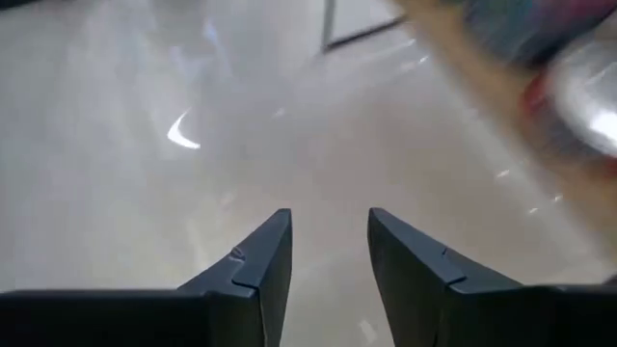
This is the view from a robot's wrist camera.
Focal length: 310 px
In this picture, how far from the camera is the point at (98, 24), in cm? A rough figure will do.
Approx. 45 cm.
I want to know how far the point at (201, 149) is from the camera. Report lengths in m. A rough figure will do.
Approx. 0.37 m.
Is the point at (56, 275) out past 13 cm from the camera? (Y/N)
Y.
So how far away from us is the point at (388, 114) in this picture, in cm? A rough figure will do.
Approx. 40 cm.
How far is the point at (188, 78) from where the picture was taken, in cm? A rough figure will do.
Approx. 41 cm.
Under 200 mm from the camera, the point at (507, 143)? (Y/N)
N.
